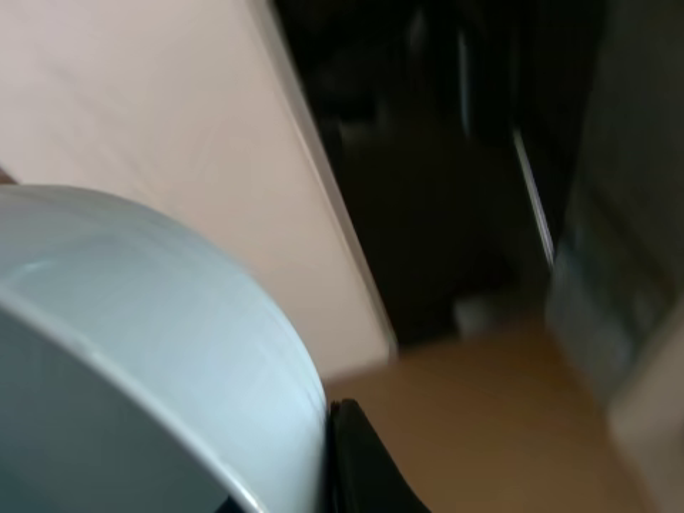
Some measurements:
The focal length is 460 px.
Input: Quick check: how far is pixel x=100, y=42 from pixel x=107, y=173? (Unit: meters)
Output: 0.175 meters
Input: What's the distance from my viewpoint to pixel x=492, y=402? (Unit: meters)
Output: 1.118 meters
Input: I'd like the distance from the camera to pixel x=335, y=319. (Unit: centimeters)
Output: 102.2 centimeters
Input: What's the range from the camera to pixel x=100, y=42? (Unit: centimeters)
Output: 46.6 centimeters
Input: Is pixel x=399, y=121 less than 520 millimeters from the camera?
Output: No
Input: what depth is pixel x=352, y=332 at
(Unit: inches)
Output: 42.8 inches
